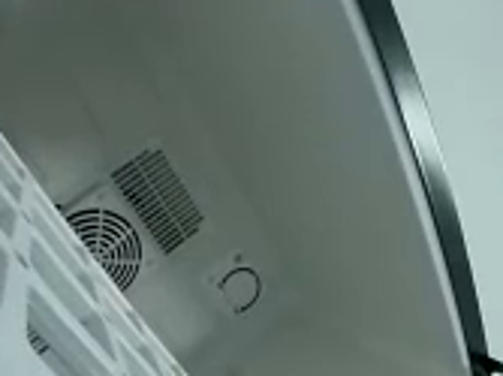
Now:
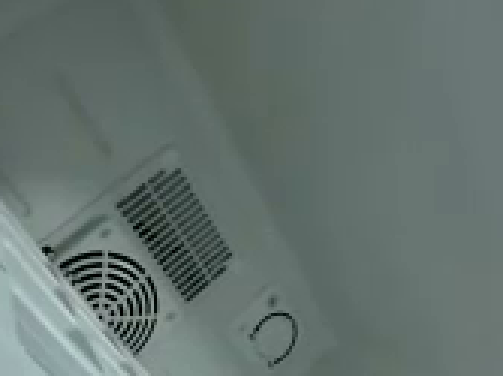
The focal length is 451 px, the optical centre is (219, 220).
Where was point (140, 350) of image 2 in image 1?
[127, 288]
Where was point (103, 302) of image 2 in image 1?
[98, 247]
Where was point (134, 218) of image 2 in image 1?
[124, 185]
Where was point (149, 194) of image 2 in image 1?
[136, 167]
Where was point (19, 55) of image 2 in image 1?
[39, 63]
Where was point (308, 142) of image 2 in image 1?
[249, 129]
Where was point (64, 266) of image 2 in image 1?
[71, 222]
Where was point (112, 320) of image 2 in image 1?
[105, 262]
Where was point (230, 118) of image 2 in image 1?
[199, 111]
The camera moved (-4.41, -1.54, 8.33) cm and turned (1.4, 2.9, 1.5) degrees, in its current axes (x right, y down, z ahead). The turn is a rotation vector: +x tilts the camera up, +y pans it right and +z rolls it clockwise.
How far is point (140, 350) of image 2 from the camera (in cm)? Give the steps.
In image 1: (127, 288)
Lens distortion: small
Without the rotation = (127, 288) rotated by (-1.4, -2.9, -1.5) degrees = (105, 303)
Parallax in y = 303 - 350 = -47 px
Pixels from centre = 303 - 220 = 83 px
Depth = (focal length · move down - pixels from centre · move ahead) / parallax = (451 · (-1.54) - 83 · 8.33) / (-47) = (-694.54 - 691.39) / (-47) = -1385.93 / (-47) = 29.5 cm
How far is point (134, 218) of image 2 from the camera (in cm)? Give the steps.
In image 1: (124, 185)
Lens distortion: small
Without the rotation = (124, 185) rotated by (-1.4, -2.9, -1.5) degrees = (99, 199)
Parallax in x = 99 - 134 = -35 px
Pixels from centre = 99 - 219 = -120 px
Depth = (focal length · move right - pixels from centre · move ahead) / parallax = (451 · (-4.41) - (-120) · 8.33) / (-35) = (-1988.91 - (-999.6)) / (-35) = -989.31 / (-35) = 28.3 cm
